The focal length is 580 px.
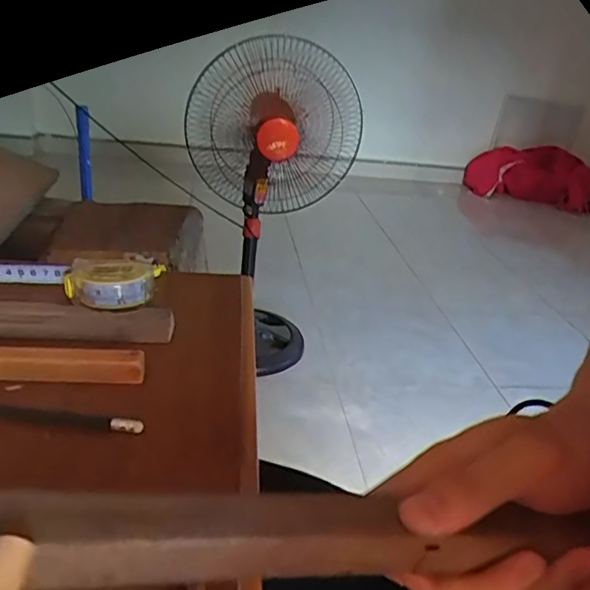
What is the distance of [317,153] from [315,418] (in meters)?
0.66

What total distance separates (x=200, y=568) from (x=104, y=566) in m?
0.03

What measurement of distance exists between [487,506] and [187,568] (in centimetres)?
11.9

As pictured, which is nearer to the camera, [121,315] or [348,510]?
[348,510]

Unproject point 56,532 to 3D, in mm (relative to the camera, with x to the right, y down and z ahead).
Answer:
(-82, 82, 199)

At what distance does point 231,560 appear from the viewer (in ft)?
0.70

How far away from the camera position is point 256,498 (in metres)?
0.23

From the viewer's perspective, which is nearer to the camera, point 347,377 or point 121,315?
point 121,315

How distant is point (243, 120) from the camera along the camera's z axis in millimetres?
1278

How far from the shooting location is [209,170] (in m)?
1.45

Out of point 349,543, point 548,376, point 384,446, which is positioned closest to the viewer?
point 349,543

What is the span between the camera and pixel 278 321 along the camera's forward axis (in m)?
1.73

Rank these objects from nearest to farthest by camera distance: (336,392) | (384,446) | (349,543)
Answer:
1. (349,543)
2. (384,446)
3. (336,392)

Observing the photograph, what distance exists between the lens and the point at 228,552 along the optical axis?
0.695ft

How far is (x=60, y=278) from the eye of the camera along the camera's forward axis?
51.1 centimetres

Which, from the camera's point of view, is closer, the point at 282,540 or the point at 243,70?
the point at 282,540

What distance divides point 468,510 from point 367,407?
4.334ft

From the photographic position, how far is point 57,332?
17.11 inches

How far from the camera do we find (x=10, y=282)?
512 mm

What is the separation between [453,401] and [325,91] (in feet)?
3.05

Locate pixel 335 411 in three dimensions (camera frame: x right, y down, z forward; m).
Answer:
(0.105, 0.305, 1.509)

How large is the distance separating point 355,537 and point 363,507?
17mm

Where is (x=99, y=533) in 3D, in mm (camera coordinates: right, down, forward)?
(-68, 83, 202)
